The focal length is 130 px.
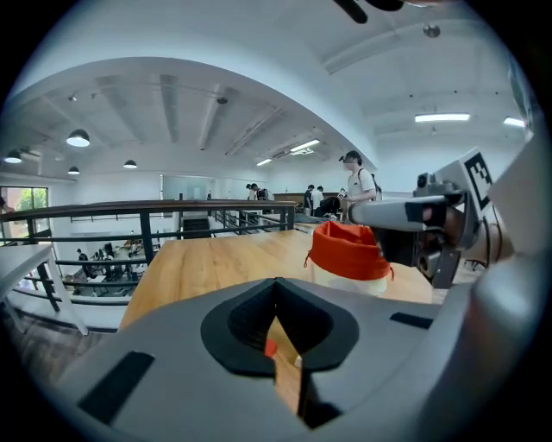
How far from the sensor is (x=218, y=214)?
4459 mm

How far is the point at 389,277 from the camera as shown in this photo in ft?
1.210

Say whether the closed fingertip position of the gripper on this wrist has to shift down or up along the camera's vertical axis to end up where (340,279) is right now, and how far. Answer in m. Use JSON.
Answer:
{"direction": "down", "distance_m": 0.060}

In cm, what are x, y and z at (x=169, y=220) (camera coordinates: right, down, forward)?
(-416.2, 17.4, 436.4)

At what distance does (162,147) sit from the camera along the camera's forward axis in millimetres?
3894

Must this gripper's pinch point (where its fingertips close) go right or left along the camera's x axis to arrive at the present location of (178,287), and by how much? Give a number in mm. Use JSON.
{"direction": "left", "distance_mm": 293}

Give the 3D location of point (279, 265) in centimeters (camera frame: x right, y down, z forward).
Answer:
(2.4, 20.1, 51.0)

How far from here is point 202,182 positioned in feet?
17.561

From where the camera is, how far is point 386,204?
0.343 feet

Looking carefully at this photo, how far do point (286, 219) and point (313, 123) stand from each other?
1.409 meters

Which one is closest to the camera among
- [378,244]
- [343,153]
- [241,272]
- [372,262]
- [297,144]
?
[378,244]

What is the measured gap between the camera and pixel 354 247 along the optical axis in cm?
19.3

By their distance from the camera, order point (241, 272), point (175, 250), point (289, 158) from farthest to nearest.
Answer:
point (289, 158) → point (175, 250) → point (241, 272)

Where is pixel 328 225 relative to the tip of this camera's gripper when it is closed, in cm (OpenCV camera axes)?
(13.6, -2.8, 21.9)

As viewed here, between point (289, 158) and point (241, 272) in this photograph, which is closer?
point (241, 272)

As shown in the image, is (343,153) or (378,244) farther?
(343,153)

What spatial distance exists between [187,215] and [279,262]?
613.8 cm

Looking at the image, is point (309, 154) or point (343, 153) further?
point (309, 154)

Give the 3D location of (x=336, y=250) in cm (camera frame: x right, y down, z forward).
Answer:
(11.2, 6.2, 21.4)

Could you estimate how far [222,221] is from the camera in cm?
394.1

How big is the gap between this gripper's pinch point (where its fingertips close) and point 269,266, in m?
0.415

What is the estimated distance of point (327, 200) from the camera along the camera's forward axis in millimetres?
2137

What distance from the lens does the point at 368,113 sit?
2.303 m

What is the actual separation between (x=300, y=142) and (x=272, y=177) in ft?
9.148

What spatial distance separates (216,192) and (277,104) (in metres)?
5.191

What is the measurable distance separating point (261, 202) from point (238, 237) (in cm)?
42.2

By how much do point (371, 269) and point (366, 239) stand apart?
139 millimetres
